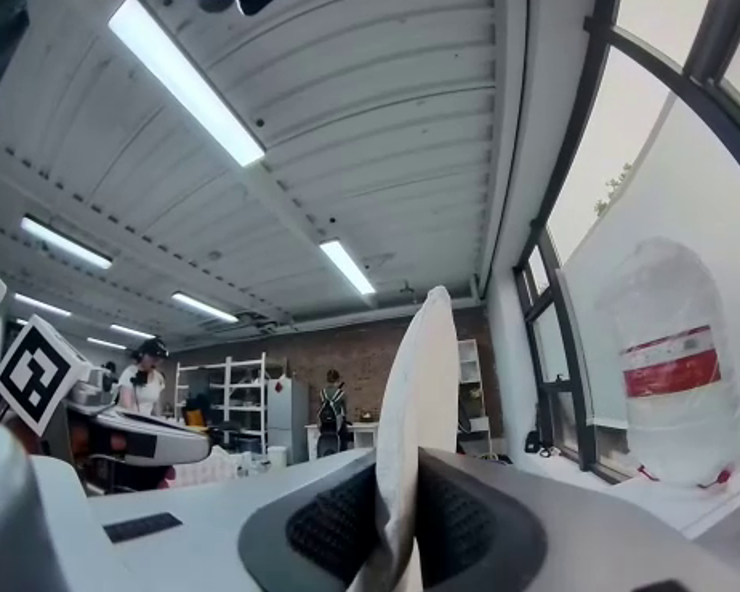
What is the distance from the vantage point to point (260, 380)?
437.6cm

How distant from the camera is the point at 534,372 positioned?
2.39 metres

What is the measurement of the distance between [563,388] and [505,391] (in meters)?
1.35

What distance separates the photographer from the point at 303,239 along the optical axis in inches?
104.76

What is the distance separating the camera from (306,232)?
2.62 meters

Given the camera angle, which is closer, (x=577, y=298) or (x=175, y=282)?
(x=577, y=298)

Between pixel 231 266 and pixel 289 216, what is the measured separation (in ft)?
5.40

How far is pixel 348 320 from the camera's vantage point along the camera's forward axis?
454.1cm

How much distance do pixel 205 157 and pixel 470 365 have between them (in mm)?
4121

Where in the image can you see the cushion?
(414, 397)

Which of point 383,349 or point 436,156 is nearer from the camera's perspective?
point 436,156

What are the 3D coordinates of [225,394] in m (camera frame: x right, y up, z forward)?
(-3.010, -1.910, 4.406)

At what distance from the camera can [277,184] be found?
2.19 m

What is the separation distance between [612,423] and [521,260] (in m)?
2.21

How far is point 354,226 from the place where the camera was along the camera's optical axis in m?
2.79

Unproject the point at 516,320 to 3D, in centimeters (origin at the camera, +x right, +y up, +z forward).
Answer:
(183.4, -27.7, 271.5)

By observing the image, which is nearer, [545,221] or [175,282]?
[545,221]

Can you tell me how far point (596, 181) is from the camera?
1133mm
